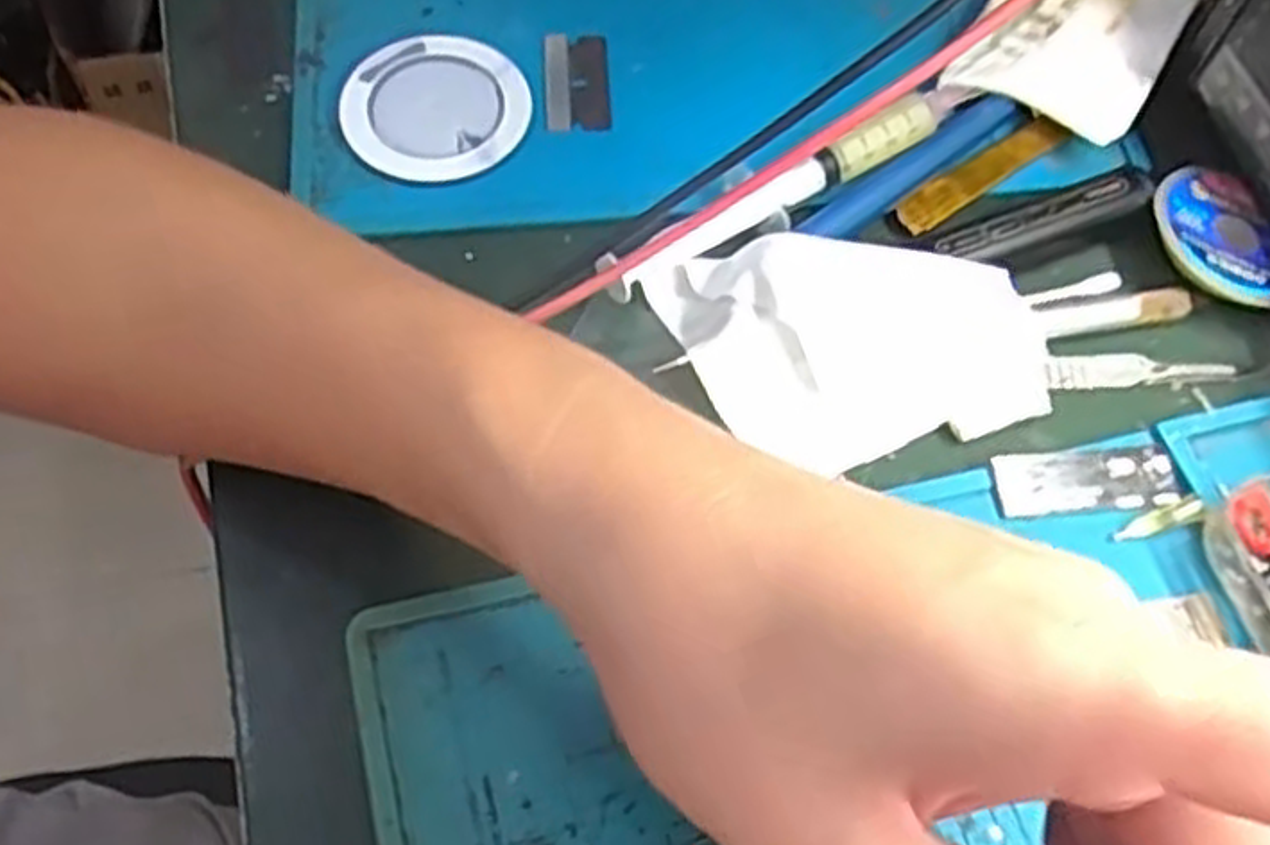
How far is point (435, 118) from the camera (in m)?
0.35
